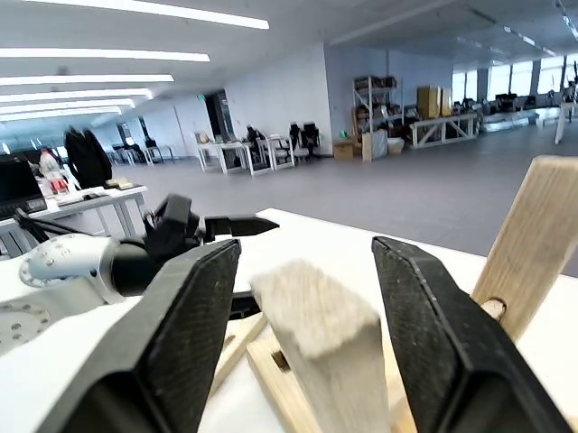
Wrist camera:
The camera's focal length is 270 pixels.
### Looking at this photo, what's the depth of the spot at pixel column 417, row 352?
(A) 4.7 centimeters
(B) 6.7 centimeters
(B) 6.7 centimeters

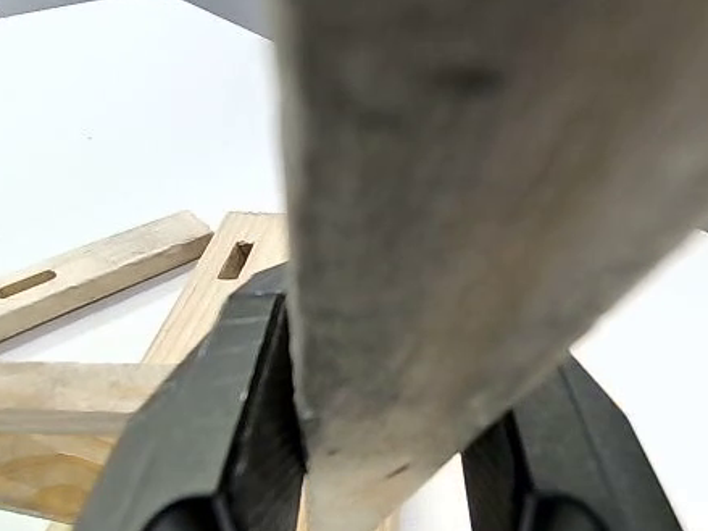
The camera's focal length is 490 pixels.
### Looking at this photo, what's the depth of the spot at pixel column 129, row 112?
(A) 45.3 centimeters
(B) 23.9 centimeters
(A) 45.3 centimeters

